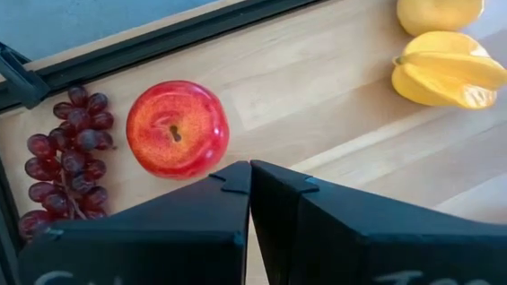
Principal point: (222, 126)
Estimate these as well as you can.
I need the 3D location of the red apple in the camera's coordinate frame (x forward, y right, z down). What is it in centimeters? 21.2, -3.3, -0.2
